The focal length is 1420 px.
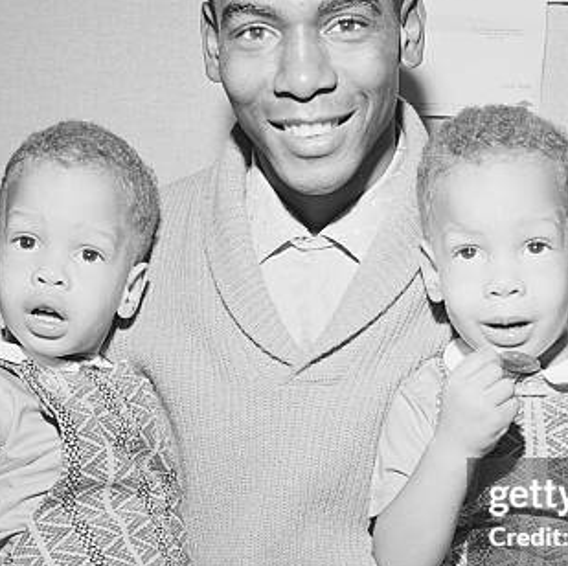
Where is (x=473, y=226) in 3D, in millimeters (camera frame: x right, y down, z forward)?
(128, -38, 954)

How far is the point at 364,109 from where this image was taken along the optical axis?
1073 millimetres

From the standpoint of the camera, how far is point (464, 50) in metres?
1.20

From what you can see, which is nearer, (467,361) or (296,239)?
(467,361)

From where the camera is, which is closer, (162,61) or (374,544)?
(374,544)

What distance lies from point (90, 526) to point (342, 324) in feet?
0.79

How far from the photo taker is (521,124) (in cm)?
97

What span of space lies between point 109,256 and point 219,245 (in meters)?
0.10

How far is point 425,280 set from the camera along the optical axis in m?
1.02

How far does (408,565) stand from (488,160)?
0.91 ft

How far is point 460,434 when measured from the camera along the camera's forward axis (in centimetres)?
90

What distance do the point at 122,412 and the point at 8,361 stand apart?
0.09m

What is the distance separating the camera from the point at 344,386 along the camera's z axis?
1.08m

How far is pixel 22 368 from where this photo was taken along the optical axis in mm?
1044

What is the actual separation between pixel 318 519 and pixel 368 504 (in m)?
0.04

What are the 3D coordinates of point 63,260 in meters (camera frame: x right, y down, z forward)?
(-0.16, -0.02, 1.04)

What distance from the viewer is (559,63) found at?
121 cm

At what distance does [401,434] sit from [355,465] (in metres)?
0.09

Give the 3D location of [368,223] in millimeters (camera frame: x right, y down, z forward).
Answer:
(68, -48, 1136)

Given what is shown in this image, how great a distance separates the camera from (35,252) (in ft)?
3.43
